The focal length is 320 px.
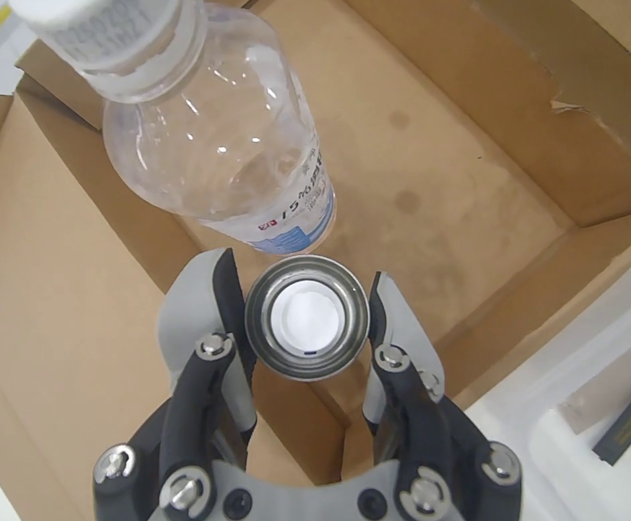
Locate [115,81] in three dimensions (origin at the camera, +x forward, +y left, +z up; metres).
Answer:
(0.063, 0.040, 0.036)

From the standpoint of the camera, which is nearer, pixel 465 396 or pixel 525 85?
pixel 465 396

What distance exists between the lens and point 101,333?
0.19 metres

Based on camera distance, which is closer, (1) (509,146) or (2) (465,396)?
(2) (465,396)

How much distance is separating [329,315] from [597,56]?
0.630ft

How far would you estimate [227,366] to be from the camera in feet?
0.29

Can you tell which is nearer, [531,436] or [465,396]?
[465,396]

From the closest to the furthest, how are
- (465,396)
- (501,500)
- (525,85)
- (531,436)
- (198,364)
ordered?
(501,500) < (198,364) < (465,396) < (525,85) < (531,436)

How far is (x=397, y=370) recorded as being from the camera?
89 mm

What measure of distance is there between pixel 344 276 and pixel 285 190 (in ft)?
0.12

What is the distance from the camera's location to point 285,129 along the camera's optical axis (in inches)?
3.87

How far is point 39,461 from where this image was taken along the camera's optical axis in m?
0.23

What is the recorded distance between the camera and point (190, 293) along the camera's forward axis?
0.11 meters

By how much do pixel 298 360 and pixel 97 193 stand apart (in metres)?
0.17

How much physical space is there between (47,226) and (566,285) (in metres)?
0.30

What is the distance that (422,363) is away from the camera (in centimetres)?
9.4

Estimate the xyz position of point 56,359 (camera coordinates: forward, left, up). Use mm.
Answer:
(209, 182, -69)

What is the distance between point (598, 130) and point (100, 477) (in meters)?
0.23

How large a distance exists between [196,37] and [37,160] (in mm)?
196

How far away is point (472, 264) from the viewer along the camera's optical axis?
21.2cm

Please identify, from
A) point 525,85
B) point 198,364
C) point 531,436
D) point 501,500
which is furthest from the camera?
point 531,436

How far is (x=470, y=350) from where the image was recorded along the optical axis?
0.581 feet

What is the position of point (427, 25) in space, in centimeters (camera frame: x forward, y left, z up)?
(19.6, -6.8, 14.1)
